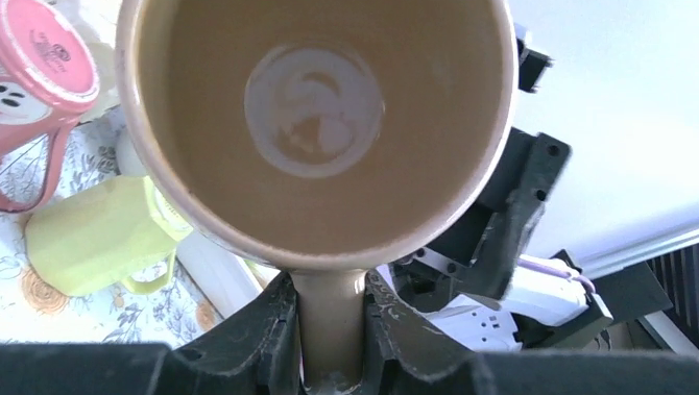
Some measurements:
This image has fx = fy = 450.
1. Let me check the distance from the surface at (404, 323) to the surface at (44, 124). Round it.
From the surface at (404, 323) to the surface at (44, 124) it is 0.30 metres.
2. For the log: distance between the surface at (655, 74) and the surface at (61, 349)? Round it.
From the surface at (655, 74) to the surface at (61, 349) it is 0.89 metres.
3. Order the surface at (77, 256) and the surface at (225, 224) by distance to the camera: which is closest?
When the surface at (77, 256) and the surface at (225, 224) are compared by distance to the camera, the closer is the surface at (225, 224).
4. What's the distance from my viewpoint to the surface at (655, 74)? Round it.
The estimated depth of the surface at (655, 74) from the camera is 0.73 metres.
5. Give the depth of the surface at (44, 124) relative to the camera. Round it.
Looking through the camera, the surface at (44, 124) is about 0.29 metres away.
